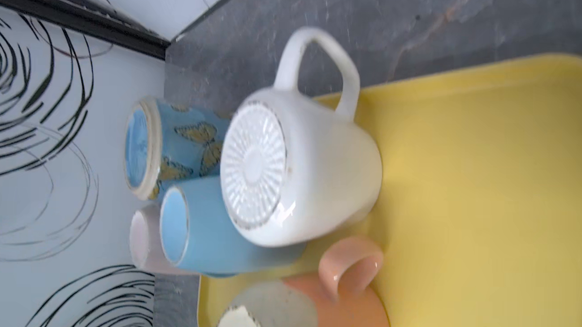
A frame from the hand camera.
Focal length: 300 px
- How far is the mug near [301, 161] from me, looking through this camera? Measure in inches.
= 6.2
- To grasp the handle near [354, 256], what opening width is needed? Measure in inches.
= 1.8
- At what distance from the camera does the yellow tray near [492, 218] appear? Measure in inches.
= 6.7
